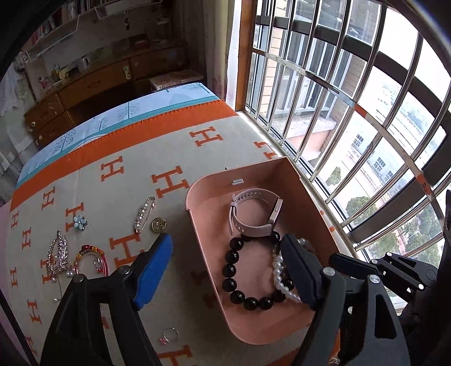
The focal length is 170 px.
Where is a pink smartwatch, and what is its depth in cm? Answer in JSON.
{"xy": [254, 193], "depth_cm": 21.9}
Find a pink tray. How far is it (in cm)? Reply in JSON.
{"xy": [209, 197], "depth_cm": 21.4}
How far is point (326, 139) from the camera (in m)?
0.54
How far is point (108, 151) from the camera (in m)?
0.27
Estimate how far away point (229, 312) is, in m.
0.14
